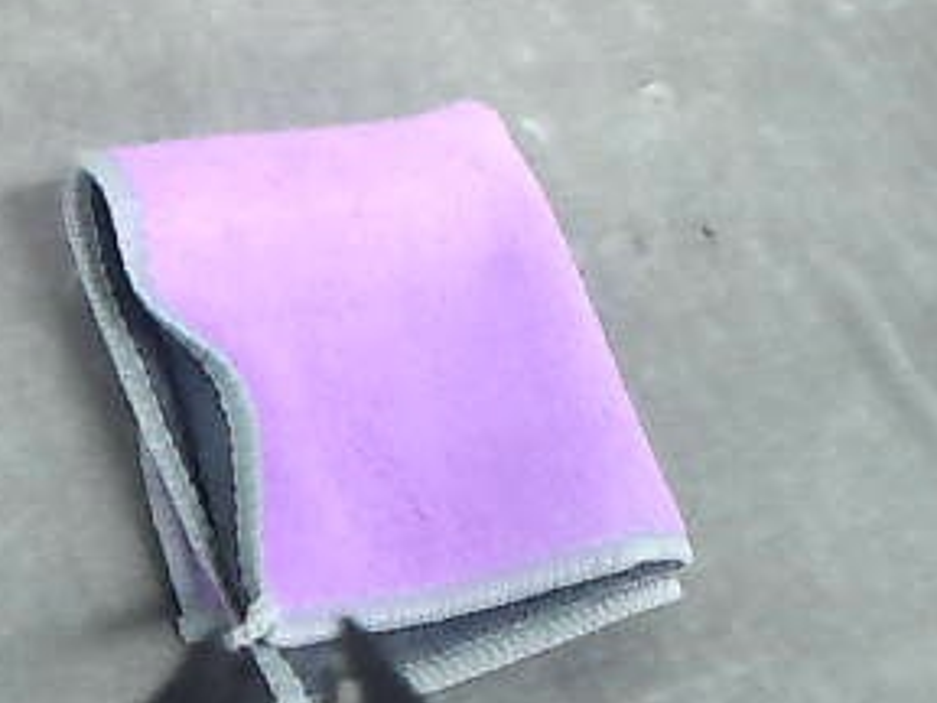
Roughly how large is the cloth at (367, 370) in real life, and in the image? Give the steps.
Actual size ≈ 12.5 cm
Edge pixels: (293, 130), (463, 677)
Apparent size = √((463 − 293)² + (677 − 130)²) = 573 px
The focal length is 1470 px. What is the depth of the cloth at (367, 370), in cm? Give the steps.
Distance from the camera = focal length × actual size ÷ apparent size = 1470 × 12.5 ÷ 573 = 32.1 cm
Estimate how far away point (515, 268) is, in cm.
35.4
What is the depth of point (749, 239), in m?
0.412
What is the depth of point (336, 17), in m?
0.404
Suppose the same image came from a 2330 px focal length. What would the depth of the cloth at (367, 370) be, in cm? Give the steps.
Distance from the camera = focal length × actual size ÷ apparent size = 2330 × 12.5 ÷ 573 = 50.8 cm
